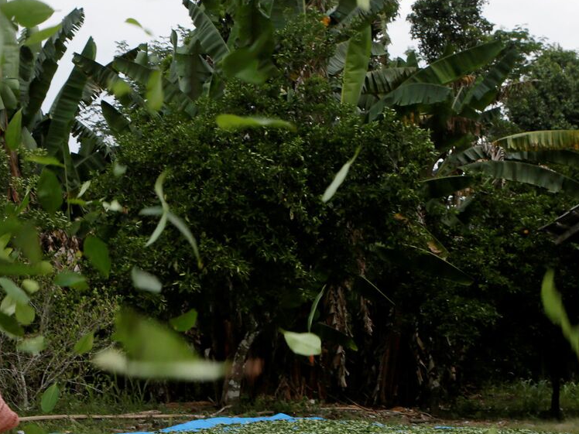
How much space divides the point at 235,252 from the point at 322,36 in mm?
2258

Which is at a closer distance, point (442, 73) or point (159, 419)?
point (159, 419)

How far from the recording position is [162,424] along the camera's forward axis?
26.5 ft

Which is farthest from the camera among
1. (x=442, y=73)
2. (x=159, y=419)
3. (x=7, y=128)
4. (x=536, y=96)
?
(x=536, y=96)

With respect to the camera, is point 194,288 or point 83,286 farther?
point 194,288

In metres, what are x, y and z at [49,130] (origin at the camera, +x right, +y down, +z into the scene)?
(-2.39, -0.86, 10.33)

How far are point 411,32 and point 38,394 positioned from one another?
36.8 ft

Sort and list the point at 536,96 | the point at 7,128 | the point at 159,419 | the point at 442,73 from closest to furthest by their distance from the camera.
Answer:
1. the point at 7,128
2. the point at 159,419
3. the point at 442,73
4. the point at 536,96

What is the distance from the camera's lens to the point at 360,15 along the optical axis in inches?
395

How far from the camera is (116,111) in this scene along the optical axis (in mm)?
10799

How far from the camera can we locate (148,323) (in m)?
0.65

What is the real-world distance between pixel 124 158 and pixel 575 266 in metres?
5.98

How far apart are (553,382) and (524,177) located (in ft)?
7.21

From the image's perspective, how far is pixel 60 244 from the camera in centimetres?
900

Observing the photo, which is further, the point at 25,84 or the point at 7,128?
the point at 25,84

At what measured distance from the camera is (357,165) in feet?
29.1

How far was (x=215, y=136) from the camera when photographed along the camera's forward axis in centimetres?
874

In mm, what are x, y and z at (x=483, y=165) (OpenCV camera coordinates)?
(2022, -549, 11306)

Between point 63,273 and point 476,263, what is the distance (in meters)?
10.2

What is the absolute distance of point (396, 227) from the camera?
9503 mm

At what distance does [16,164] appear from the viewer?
31.3ft

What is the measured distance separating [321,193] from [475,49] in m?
2.30

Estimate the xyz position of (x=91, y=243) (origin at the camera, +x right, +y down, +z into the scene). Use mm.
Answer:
(-159, 21, 836)
